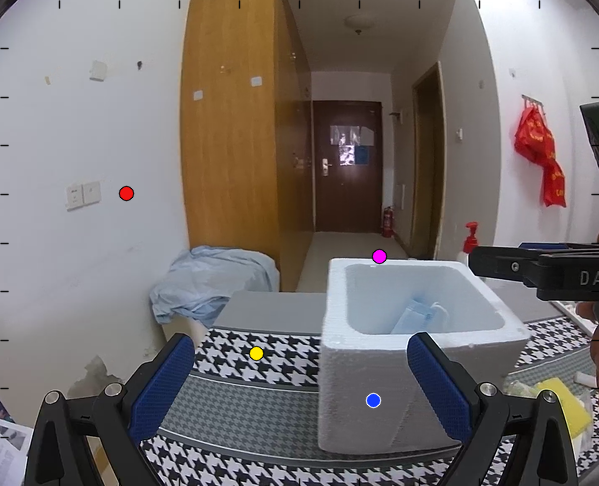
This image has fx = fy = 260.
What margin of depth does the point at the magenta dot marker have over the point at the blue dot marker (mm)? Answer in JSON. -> {"estimate_mm": 2737}
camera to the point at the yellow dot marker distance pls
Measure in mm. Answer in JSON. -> {"estimate_mm": 381}
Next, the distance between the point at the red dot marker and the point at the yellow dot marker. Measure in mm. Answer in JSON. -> {"estimate_mm": 1000}
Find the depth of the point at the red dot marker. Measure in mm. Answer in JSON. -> {"estimate_mm": 957}
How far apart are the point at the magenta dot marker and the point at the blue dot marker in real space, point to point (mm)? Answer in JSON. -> {"estimate_mm": 2873}
